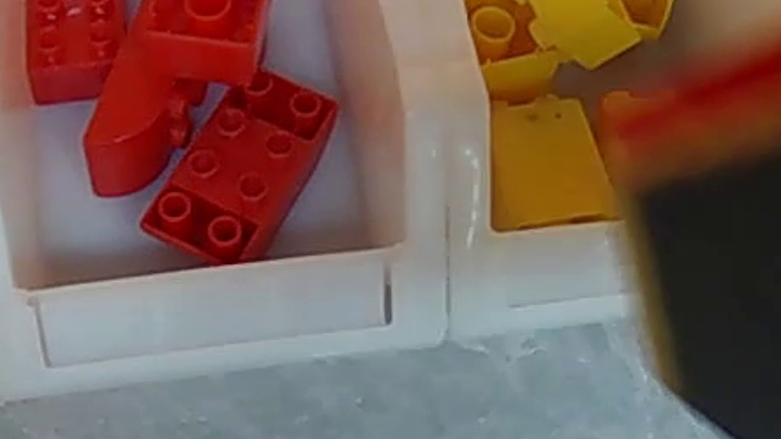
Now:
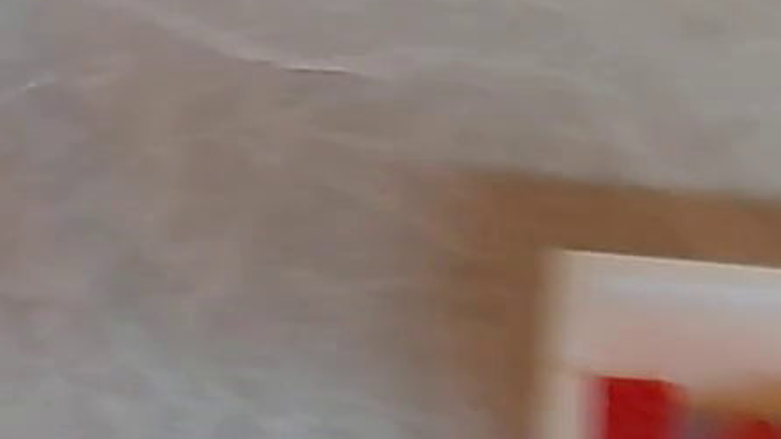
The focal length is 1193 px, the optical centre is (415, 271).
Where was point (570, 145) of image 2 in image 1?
out of view
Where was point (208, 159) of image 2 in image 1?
out of view
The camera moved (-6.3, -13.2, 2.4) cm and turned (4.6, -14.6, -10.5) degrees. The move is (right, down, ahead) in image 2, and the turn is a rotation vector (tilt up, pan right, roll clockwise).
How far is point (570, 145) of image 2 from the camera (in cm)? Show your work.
Same point in image 1: out of view, so can't triangulate
Depth ≈ 44.5 cm
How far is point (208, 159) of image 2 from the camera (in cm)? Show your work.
Same point in image 1: out of view, so can't triangulate
Depth ≈ 44.4 cm
